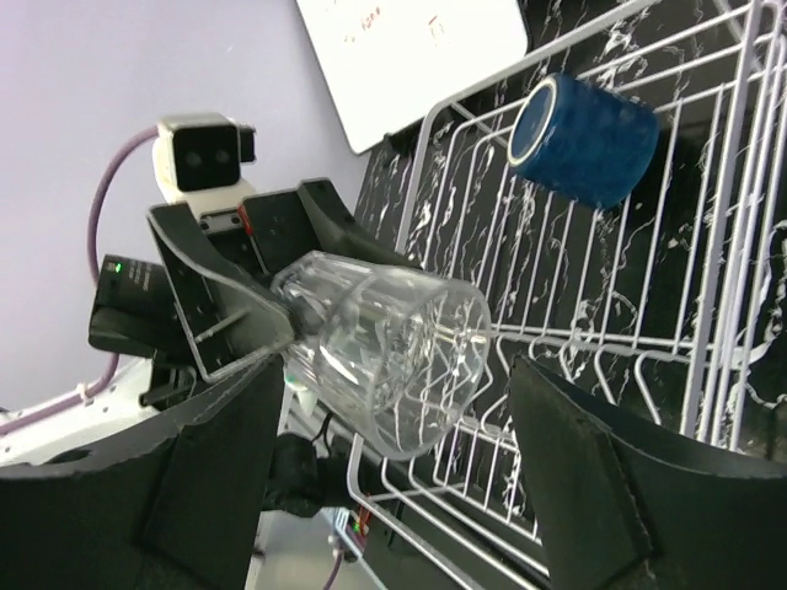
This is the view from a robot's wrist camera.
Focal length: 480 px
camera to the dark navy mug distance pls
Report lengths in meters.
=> ~0.354m.
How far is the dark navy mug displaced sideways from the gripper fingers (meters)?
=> Right by 0.138m.
